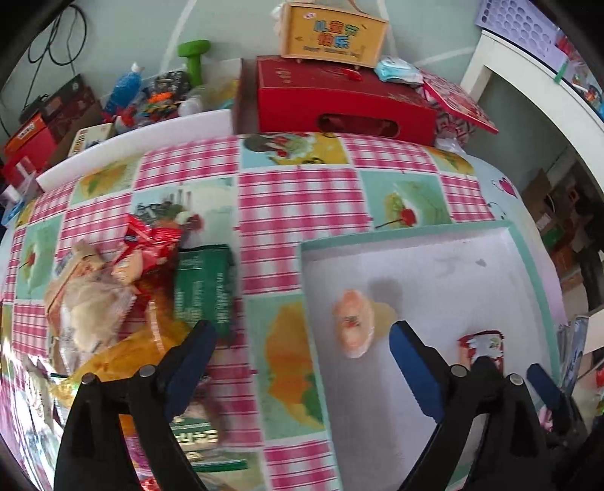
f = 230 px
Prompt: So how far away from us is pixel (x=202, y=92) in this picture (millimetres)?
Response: 302

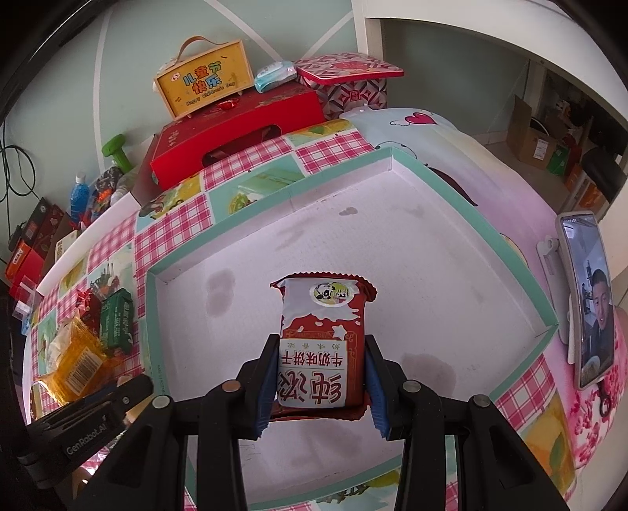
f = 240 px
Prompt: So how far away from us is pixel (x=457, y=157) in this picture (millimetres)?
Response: 251

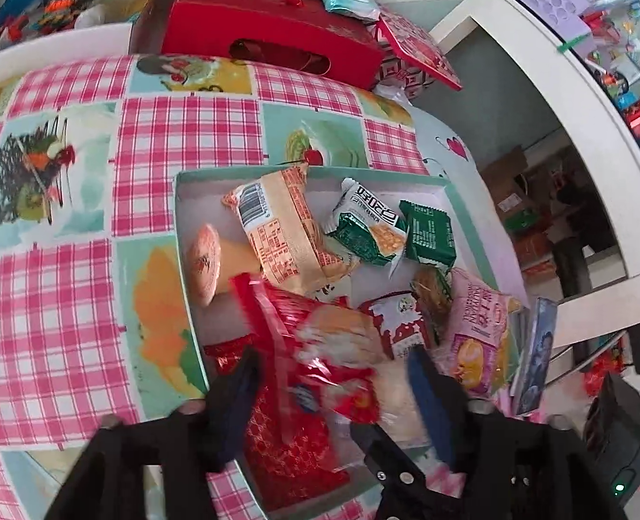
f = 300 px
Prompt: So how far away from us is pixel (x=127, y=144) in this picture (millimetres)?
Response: 180

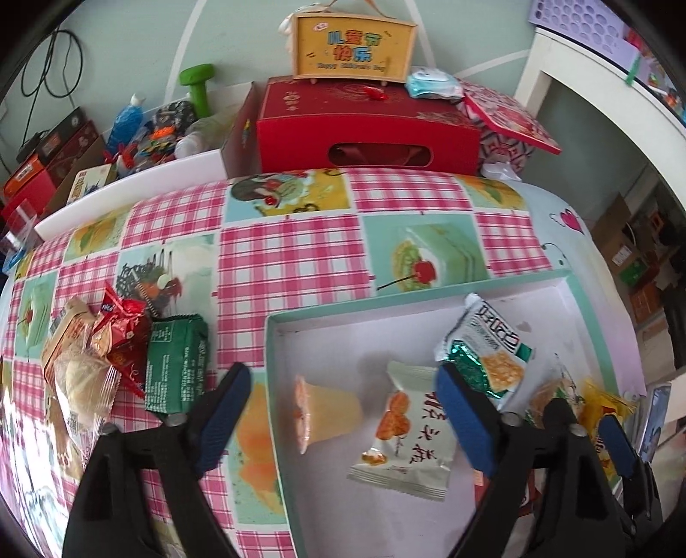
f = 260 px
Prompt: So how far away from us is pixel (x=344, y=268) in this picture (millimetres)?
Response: 216

